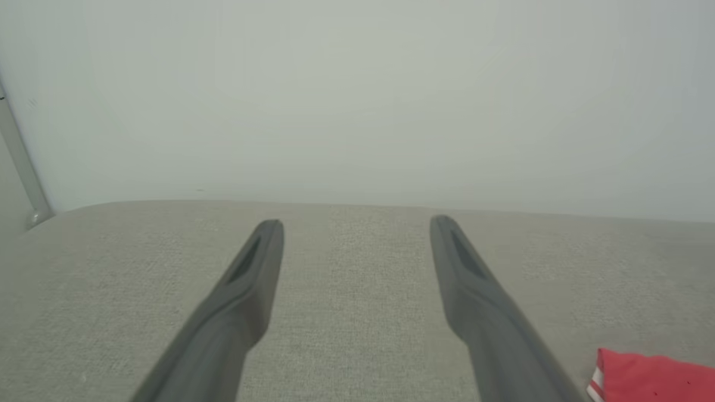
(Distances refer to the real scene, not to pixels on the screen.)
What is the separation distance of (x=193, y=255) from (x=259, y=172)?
29.5 centimetres

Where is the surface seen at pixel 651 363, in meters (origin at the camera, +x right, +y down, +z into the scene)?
(0.199, 0.110, 0.237)

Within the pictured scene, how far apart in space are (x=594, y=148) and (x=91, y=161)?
851 millimetres

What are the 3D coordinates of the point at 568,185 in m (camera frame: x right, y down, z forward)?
(0.366, -0.028, 0.627)

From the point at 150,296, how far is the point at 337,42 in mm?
412

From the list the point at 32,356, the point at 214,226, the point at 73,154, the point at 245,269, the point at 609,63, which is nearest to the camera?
the point at 245,269

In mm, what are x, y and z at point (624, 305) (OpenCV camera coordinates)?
(231, 90, 307)

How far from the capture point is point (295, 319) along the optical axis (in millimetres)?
288

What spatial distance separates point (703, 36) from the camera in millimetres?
512

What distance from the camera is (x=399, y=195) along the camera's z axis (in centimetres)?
64.6

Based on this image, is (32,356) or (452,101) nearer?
(32,356)

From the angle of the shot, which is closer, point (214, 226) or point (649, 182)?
point (214, 226)

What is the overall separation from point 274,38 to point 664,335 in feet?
1.859

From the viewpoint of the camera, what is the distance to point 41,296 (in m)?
0.315

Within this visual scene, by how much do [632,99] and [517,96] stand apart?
0.185 metres

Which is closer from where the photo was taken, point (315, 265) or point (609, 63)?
point (315, 265)

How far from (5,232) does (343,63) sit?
0.623 metres

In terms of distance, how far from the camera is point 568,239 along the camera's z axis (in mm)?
407

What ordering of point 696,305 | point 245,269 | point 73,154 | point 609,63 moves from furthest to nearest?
point 73,154 > point 609,63 > point 696,305 > point 245,269

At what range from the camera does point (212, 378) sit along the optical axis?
0.214 feet

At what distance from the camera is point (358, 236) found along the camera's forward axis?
0.403m

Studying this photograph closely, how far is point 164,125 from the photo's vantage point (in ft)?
2.005

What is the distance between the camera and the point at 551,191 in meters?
0.633
